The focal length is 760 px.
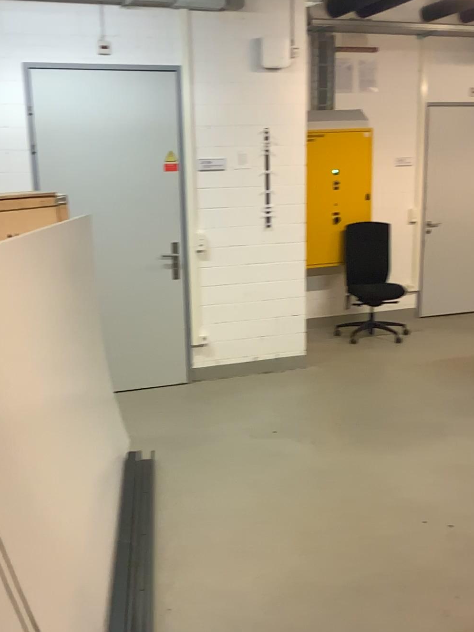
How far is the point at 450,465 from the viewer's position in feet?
13.4

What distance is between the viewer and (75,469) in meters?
3.05

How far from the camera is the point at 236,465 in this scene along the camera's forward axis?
4150 mm

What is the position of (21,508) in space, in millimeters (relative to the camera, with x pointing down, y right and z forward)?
(582, -650, 2251)

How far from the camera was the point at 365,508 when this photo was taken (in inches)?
140

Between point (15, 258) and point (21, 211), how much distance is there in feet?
3.56

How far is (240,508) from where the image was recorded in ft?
11.8

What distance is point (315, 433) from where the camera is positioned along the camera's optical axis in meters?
4.64

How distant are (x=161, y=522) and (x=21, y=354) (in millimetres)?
1222

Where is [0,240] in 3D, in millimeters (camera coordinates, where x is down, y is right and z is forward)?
(-272, -850, 2707)

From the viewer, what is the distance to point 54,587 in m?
2.30

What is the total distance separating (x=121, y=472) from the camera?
13.0 feet

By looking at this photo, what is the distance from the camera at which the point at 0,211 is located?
3708 mm

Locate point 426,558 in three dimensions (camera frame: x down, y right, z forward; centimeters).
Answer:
(99, 77, 308)
